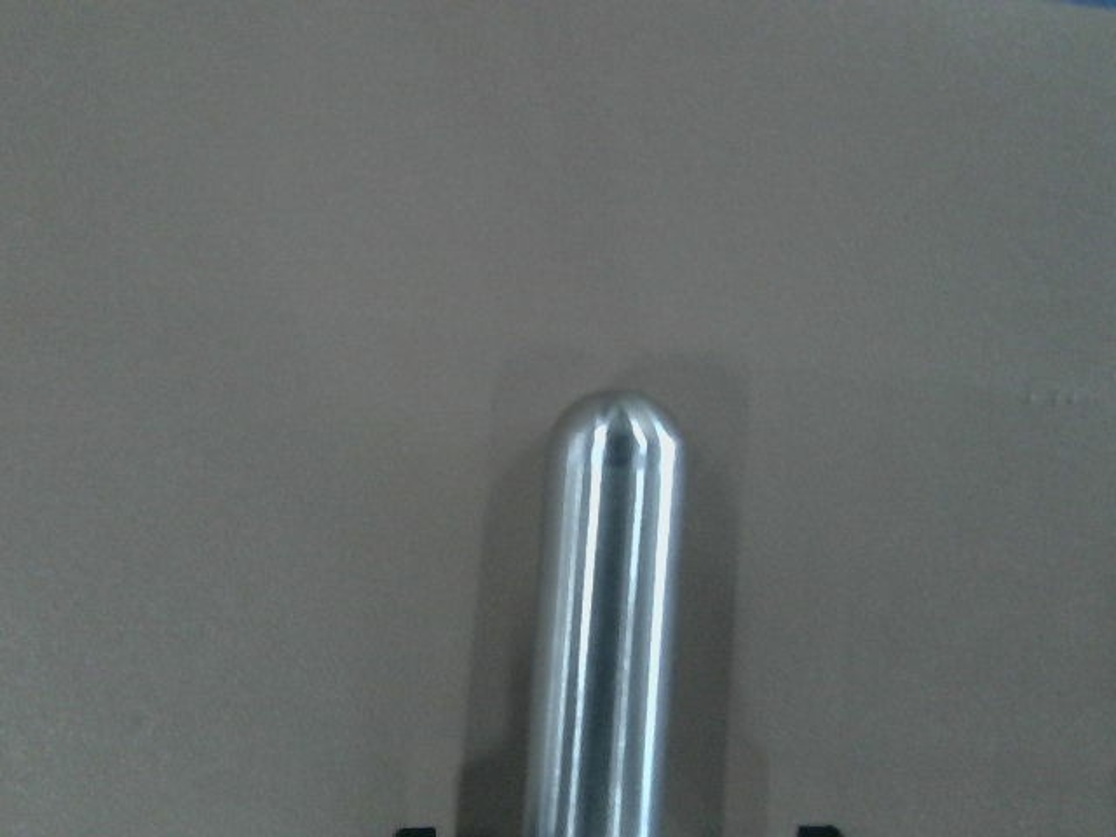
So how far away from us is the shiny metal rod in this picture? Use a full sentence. The shiny metal rod lies at roughly 13.6 centimetres from the camera.
